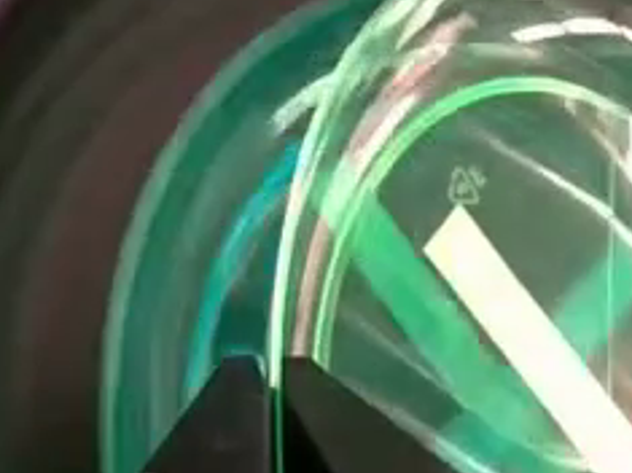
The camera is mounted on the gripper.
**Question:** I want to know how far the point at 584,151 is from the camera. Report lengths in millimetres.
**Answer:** I'd say 163 millimetres.

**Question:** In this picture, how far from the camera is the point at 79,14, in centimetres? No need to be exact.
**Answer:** 15 centimetres, roughly.

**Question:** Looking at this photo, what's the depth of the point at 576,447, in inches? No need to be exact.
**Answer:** 6 inches, roughly.

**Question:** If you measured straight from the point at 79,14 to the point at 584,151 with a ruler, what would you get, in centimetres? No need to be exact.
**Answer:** approx 9 centimetres

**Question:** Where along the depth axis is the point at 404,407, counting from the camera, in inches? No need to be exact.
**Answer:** That's 5 inches.

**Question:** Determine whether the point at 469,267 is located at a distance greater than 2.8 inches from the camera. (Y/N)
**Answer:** Y

